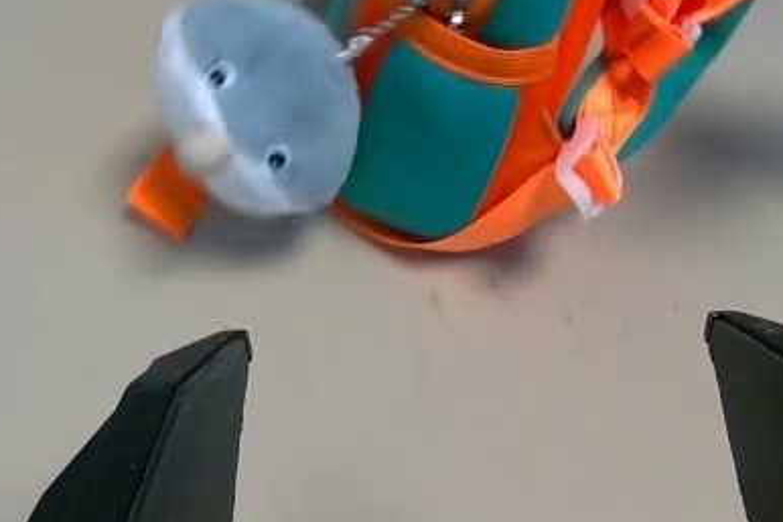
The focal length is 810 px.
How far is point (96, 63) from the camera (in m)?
0.36
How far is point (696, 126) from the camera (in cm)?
48.4
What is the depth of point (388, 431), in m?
0.28
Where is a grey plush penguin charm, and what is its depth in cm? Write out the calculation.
Position in the image: (250, 102)
Opposite edges: (161, 103), (360, 103)
Size in pixels = 360 − 161 = 199 px
Actual size ≈ 7.0 cm
Depth = focal length × actual size / size in pixels = 810 × 7.0 / 199 = 28.5 cm
